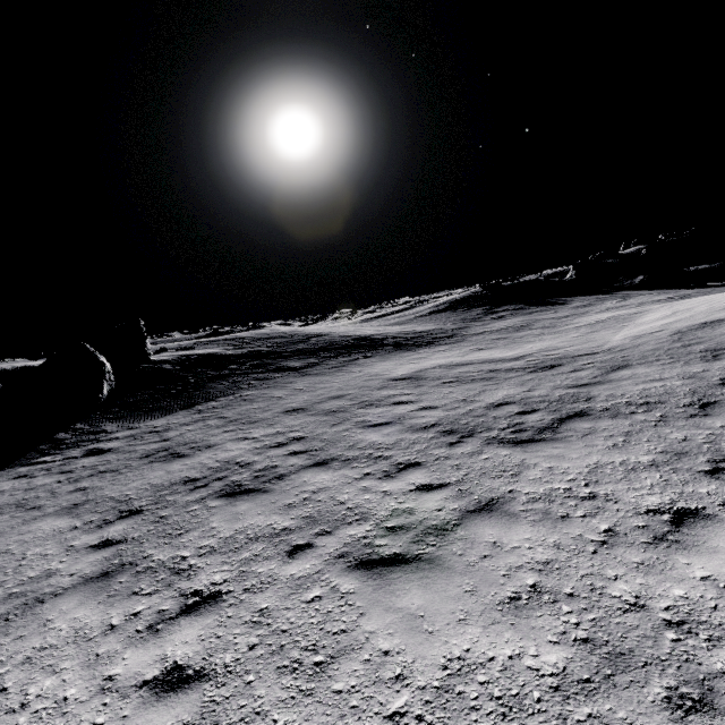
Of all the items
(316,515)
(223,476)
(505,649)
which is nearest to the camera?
(505,649)

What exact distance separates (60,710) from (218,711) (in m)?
1.64

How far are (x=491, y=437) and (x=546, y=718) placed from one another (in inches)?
222

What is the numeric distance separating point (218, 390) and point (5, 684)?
597 inches

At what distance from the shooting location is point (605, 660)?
2828mm

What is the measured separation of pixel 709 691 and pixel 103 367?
22666 millimetres

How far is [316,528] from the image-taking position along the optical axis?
18.5ft

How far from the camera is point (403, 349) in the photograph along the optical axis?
72.8 feet

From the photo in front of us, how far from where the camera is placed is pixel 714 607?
121 inches

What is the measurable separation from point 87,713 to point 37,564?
425 cm

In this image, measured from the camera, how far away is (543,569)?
3889mm

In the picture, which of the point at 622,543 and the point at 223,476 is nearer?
the point at 622,543

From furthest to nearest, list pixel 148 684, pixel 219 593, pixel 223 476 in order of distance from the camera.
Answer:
pixel 223 476 > pixel 219 593 > pixel 148 684

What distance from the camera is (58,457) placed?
12.8m

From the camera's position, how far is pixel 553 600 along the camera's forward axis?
3.47 metres

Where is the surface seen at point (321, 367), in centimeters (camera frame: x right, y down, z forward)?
(-233, 29, 2041)

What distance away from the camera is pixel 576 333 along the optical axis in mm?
17766

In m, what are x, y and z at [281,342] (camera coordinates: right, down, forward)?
(-6.42, -1.57, 28.73)

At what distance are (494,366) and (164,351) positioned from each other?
24.9 metres

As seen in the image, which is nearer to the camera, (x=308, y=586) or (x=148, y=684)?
(x=148, y=684)

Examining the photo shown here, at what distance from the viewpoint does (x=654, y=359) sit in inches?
425

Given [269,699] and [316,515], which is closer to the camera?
[269,699]

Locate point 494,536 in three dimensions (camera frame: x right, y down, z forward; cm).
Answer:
(167, 220, 459)
